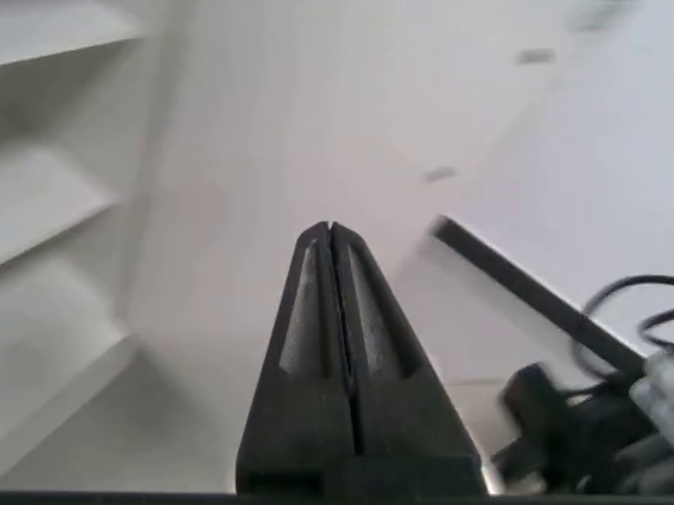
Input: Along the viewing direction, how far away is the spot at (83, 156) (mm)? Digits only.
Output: 354
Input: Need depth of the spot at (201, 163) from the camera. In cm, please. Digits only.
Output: 35
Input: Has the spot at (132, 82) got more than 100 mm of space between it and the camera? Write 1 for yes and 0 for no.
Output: 1
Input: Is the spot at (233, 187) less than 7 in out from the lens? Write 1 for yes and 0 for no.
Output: 0
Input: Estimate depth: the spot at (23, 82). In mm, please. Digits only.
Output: 345
